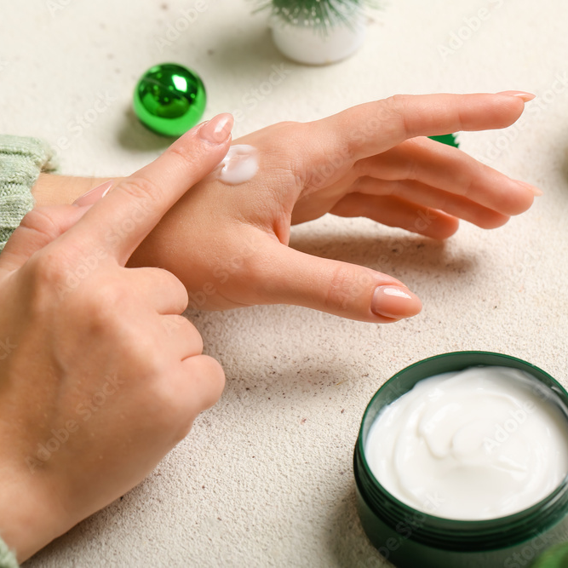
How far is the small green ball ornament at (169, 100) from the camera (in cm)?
72.1
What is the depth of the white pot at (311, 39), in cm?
75.0
